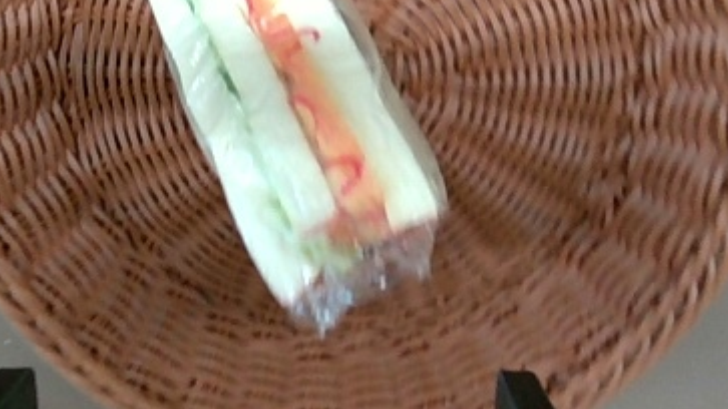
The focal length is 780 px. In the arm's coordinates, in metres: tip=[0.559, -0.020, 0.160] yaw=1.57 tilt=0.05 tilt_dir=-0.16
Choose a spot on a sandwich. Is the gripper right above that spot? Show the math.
Sandwich: pixel (285, 115)
Where the gripper would land: (281, 321)
Error right in the picture ~ 0.001 m
Error up in the picture ~ 0.047 m
Picture right, in the arm's axes = (cos(yaw), sin(yaw)) = (cos(1.57), sin(1.57)) = (0.001, 1.000)
Picture up, in the arm's axes = (-sin(yaw), cos(yaw)) = (-1.000, 0.001)
Move = error right * picture right + error up * picture up = 0.001 * (0.001, 1.000) + 0.047 * (-1.000, 0.001) = (-0.047, 0.001) m
Goal = tip + move = (0.559, -0.020) + (-0.047, 0.001) = (0.512, -0.019) m
Distance to move = sqrt((-0.047)**2 + 0.001**2) = 0.047 m
Lined up (within 0.02 m)? 0.047 >= 0.02, so no
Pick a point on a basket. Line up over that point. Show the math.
Basket: pixel (586, 43)
Where the gripper would land: (281, 321)
Error right in the picture ~ 0.108 m
Error up in the picture ~ 0.055 m
Picture right, in the arm's axes = (cos(yaw), sin(yaw)) = (cos(1.57), sin(1.57)) = (0.001, 1.000)
Picture up, in the arm's axes = (-sin(yaw), cos(yaw)) = (-1.000, 0.001)
Move = error right * picture right + error up * picture up = 0.108 * (0.001, 1.000) + 0.055 * (-1.000, 0.001) = (-0.055, 0.108) m
Goal = tip + move = (0.559, -0.020) + (-0.055, 0.108) = (0.504, 0.088) m
Distance to move = sqrt((-0.055)**2 + 0.108**2) = 0.121 m
Lined up already (within 0.02 m)? 0.121 >= 0.02, so no
